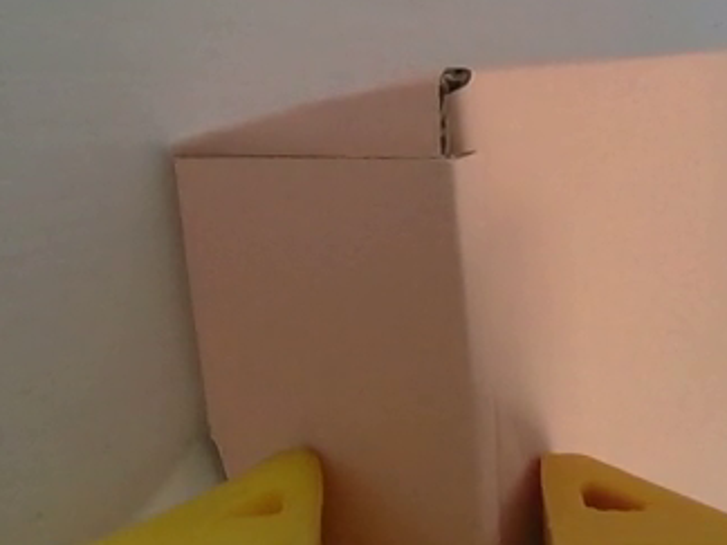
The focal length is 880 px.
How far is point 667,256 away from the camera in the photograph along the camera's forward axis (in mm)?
107

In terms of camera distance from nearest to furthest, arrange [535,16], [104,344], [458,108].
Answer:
[458,108]
[104,344]
[535,16]

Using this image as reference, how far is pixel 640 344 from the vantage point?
0.104 metres

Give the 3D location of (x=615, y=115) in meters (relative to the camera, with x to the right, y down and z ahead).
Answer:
(0.027, -0.017, 0.093)

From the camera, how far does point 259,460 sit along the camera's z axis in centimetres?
9.6

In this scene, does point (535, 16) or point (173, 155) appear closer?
point (173, 155)

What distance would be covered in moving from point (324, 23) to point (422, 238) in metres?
0.052

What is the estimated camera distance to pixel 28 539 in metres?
0.089

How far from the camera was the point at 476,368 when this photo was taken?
7.5 centimetres

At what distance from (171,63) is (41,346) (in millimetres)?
33

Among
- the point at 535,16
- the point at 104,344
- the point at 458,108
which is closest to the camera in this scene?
the point at 458,108

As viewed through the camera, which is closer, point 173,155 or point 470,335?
point 470,335

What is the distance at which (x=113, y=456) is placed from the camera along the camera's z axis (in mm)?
96

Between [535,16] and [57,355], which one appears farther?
[535,16]

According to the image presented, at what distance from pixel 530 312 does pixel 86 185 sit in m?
0.046

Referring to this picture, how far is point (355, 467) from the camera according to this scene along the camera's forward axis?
86mm

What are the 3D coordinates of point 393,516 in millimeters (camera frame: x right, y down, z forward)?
(3, 22, 84)

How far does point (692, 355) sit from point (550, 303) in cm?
4.0

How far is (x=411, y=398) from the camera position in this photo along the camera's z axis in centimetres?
7.9

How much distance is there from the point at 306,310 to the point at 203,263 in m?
0.016

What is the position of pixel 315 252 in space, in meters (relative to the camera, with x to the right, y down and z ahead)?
(-0.004, -0.002, 0.082)

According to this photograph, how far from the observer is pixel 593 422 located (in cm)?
9.6
